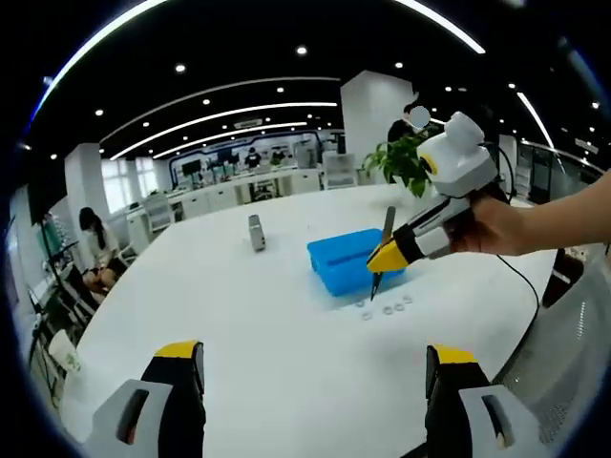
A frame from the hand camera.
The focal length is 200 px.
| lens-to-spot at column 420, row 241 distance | 0.17 metres. |
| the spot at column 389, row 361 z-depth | 0.20 metres. |
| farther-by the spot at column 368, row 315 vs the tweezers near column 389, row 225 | 0.06 metres. |
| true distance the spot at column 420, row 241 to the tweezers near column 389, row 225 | 0.05 metres. |
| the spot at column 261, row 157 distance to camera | 4.80 metres. |
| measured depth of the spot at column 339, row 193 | 1.06 metres. |
